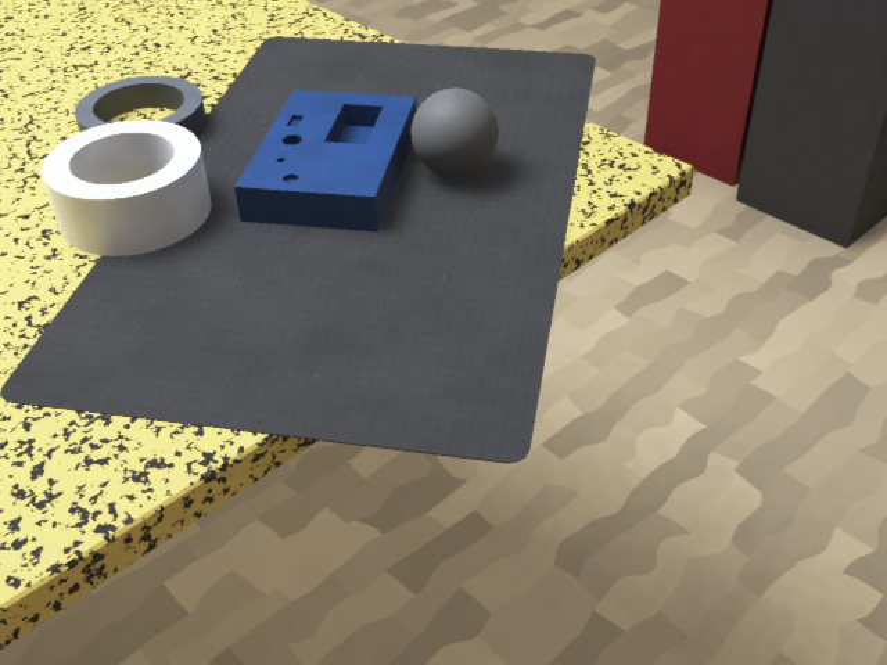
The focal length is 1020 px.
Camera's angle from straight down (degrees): 50 deg
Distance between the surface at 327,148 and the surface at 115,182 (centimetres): 16.9 centimetres
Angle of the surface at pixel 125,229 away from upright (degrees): 0 deg
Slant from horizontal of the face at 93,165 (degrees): 90 deg
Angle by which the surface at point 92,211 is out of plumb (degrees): 0 deg
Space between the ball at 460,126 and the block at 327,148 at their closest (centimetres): 0.9 centimetres
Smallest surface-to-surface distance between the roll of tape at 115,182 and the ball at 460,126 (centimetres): 15.9 centimetres
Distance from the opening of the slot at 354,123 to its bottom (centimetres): 2.0 centimetres
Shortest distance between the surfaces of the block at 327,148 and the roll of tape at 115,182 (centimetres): 2.7 centimetres
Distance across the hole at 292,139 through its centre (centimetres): 1.6 centimetres
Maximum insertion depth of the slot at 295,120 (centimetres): 0.4 centimetres
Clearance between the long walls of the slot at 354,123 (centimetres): 3.3 centimetres
